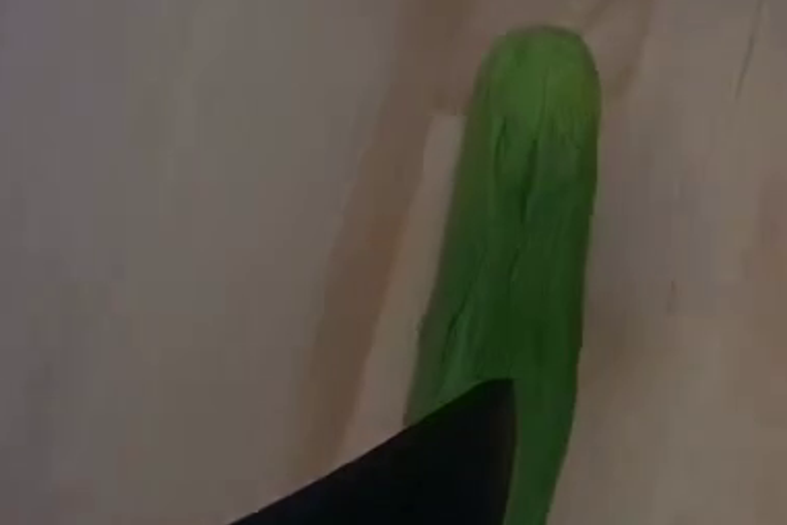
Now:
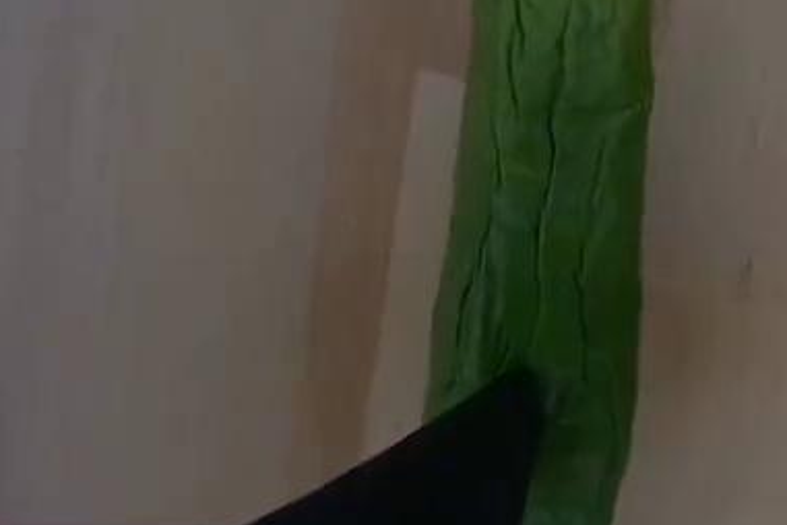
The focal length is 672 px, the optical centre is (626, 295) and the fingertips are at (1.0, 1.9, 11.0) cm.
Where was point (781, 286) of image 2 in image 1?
[699, 301]
